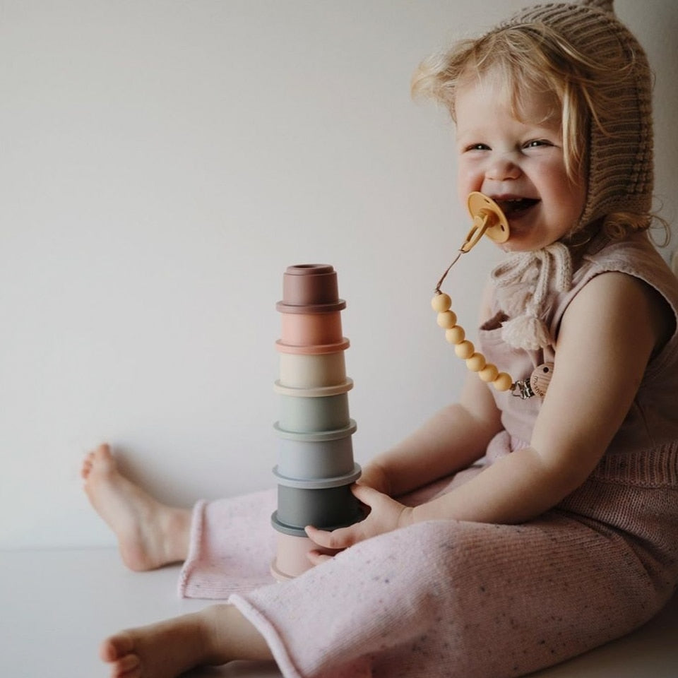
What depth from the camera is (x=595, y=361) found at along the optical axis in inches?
36.1

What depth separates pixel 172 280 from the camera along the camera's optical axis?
1214 mm

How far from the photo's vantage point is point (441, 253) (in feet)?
3.93

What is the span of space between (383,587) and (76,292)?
2.09 ft

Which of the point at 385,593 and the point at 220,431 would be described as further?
the point at 220,431

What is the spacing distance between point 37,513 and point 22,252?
38 cm

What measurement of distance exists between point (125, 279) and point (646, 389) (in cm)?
69

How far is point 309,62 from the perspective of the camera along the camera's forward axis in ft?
3.78

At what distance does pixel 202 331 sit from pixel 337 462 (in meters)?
0.35

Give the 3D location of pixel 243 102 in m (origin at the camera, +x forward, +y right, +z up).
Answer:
(1.17, -0.13, 0.31)

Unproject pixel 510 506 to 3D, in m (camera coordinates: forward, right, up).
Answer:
(0.93, 0.18, -0.18)

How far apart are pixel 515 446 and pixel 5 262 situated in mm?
724

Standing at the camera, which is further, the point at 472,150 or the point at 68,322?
the point at 68,322

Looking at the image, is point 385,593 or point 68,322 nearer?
point 385,593

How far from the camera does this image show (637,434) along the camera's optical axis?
98 cm

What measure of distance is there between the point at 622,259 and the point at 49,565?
830 millimetres

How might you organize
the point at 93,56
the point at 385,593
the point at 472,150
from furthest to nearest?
1. the point at 93,56
2. the point at 472,150
3. the point at 385,593

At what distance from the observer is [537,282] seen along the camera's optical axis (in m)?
0.99

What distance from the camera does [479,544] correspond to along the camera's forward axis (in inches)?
34.2

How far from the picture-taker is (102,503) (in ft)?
3.95

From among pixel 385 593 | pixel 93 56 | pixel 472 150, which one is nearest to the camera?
pixel 385 593

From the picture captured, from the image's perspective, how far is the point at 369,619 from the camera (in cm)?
81

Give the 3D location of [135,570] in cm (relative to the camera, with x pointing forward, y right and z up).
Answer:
(115, -27, -30)
